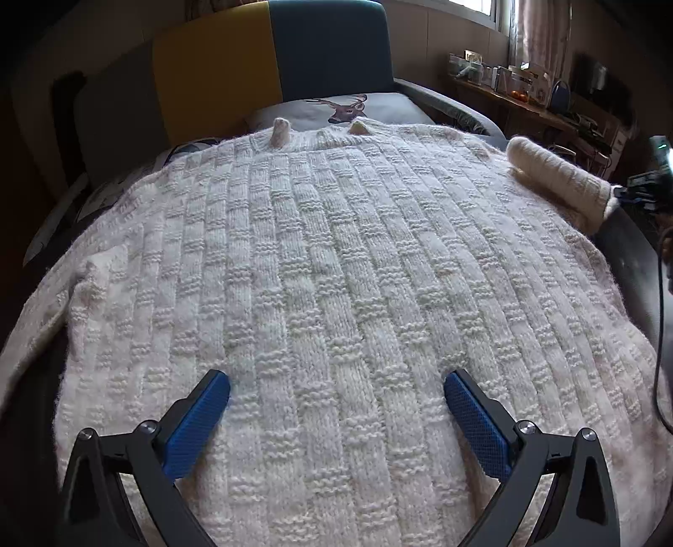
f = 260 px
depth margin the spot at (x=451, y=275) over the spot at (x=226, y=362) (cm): 2.4
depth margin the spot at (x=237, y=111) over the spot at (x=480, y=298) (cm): 46.8
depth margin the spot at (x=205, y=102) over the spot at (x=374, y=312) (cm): 41.4
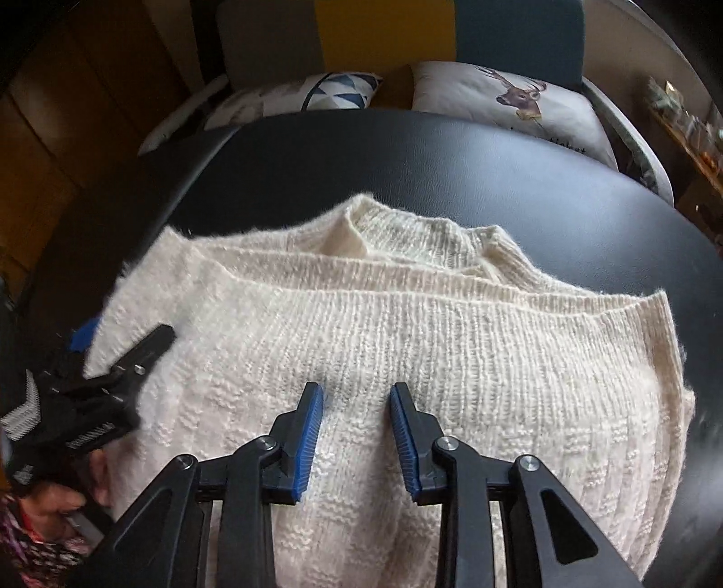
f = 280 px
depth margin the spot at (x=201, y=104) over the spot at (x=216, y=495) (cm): 53.0
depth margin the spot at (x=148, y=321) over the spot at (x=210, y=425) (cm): 3.4
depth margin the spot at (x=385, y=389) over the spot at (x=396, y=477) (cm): 2.1
